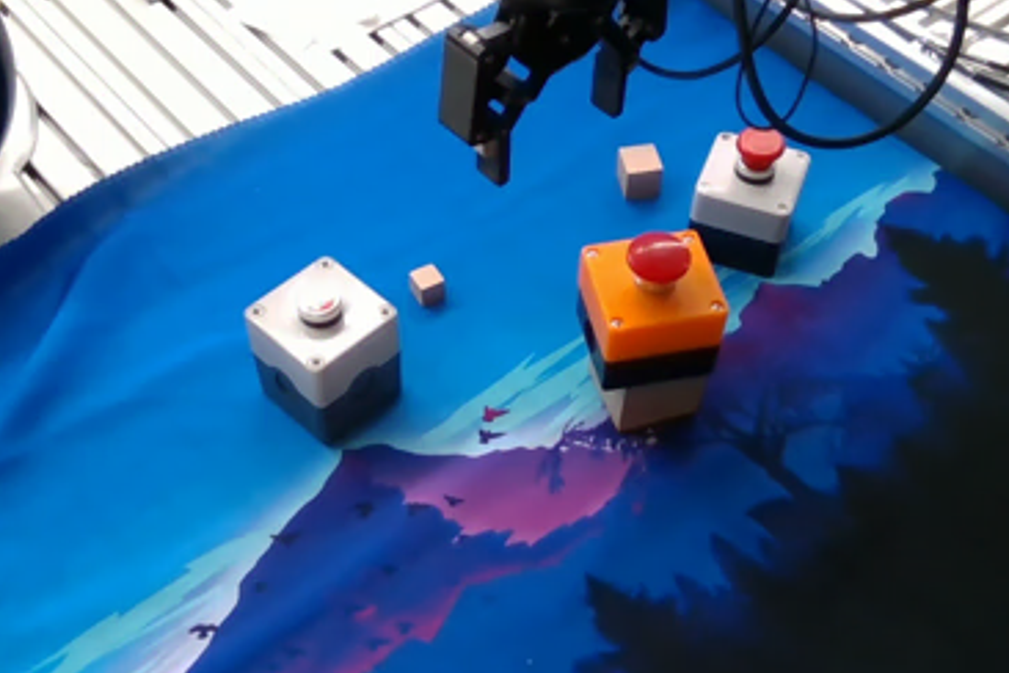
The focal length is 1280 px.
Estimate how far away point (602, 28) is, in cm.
67.8
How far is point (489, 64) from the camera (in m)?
0.645
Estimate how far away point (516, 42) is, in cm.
65.4
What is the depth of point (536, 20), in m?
0.651
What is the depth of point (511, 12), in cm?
65.0
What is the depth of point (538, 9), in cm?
64.7
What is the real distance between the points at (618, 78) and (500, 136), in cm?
9.2
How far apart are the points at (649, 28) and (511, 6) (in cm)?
11.2
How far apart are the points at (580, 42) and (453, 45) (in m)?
0.079
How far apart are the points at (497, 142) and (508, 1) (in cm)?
8.2
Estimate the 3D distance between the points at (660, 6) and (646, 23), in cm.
1.4
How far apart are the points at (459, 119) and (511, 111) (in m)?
0.030
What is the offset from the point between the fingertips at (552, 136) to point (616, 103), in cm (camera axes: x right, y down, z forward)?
3.8, -2.1, 0.9
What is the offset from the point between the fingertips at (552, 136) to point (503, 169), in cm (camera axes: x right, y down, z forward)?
-2.9, 2.5, -3.1
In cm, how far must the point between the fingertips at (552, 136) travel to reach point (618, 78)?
5.0
